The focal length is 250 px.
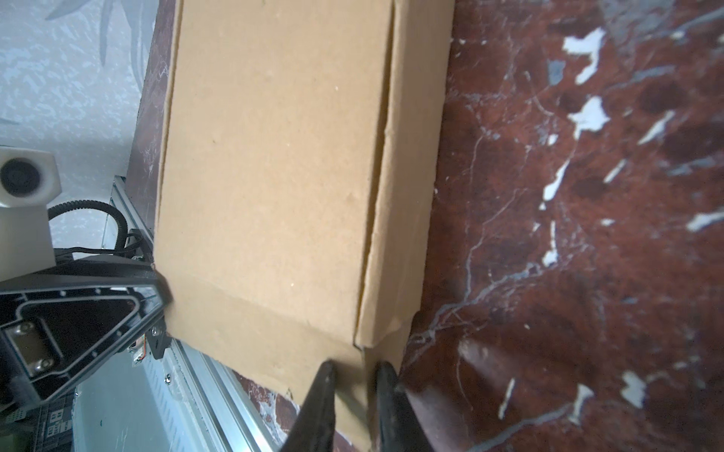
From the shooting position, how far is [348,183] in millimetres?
86

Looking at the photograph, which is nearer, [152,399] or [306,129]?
[306,129]

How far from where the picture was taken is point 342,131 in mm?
87

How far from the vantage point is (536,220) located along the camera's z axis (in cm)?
9.3

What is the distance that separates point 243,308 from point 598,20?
0.168 meters

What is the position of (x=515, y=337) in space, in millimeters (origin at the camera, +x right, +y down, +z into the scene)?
(61, 38, 95)

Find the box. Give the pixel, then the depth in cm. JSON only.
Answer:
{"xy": [274, 156], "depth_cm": 10.4}

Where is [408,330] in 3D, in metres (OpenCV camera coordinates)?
(0.026, 0.044, 0.116)

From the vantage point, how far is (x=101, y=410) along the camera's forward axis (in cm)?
44.7

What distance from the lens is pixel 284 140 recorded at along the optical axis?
0.333ft

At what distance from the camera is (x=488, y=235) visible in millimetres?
103

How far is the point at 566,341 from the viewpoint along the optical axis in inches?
3.39

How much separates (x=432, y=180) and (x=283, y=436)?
0.579ft

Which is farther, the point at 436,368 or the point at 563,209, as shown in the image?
the point at 436,368

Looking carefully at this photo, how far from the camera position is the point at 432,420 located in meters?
0.111

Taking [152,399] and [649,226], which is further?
[152,399]

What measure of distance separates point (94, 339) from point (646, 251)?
25.2 centimetres
